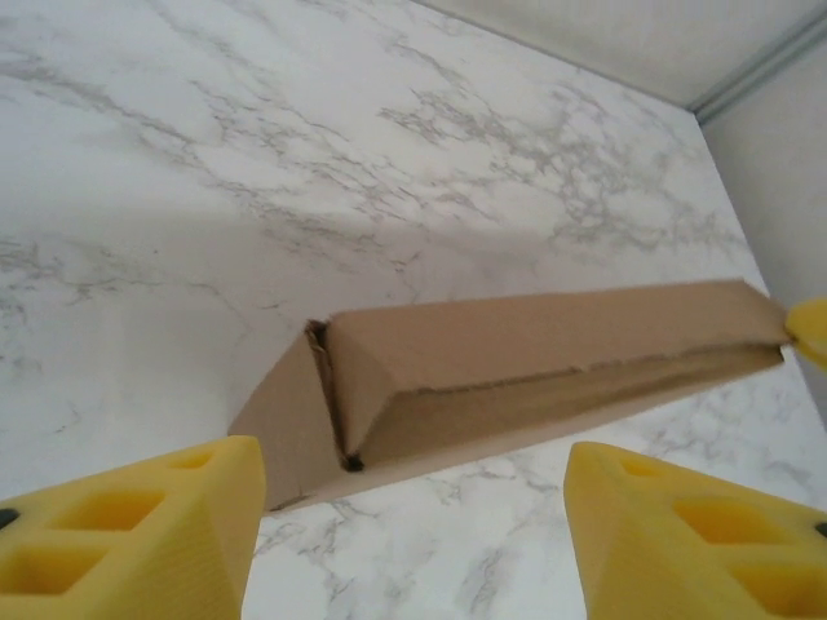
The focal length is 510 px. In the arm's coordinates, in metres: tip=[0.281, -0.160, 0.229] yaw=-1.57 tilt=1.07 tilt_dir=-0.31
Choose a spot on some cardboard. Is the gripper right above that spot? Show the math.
Cardboard: at (383, 394)
Spot straight below the gripper: (218, 524)
Offset right in the picture ≈ 0.009 m
Offset up in the picture ≈ 0.024 m
Picture right, in the arm's axes = (cos(yaw), sin(yaw)) = (cos(-1.57), sin(-1.57)) = (0.001, -1.000)
Picture up, in the arm's axes = (-sin(yaw), cos(yaw)) = (1.000, 0.001)
Move = offset right × picture right + offset up × picture up = 0.009 × (0.001, -1.000) + 0.024 × (1.000, 0.001) = (0.024, -0.009) m
Goal = tip + move = (0.281, -0.160) + (0.024, -0.009) = (0.305, -0.169) m
Length of the move = √(0.024² + (-0.009)²) = 0.026 m
Lined up (within 0.02 m)? 0.026 ≥ 0.02, so no
